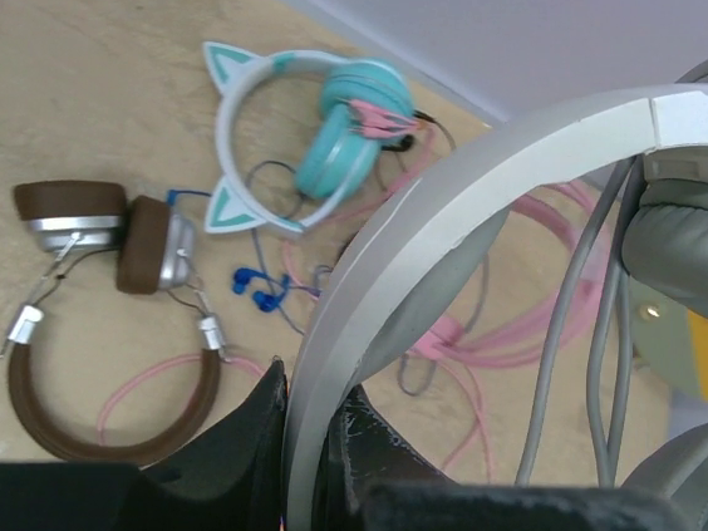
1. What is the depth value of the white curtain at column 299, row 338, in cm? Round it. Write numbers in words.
Not found
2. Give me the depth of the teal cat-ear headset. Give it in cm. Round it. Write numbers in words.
Forty-seven centimetres
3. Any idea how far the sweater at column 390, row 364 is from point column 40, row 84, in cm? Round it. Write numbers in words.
Sweater not visible
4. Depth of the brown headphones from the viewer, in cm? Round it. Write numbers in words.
Thirty-eight centimetres
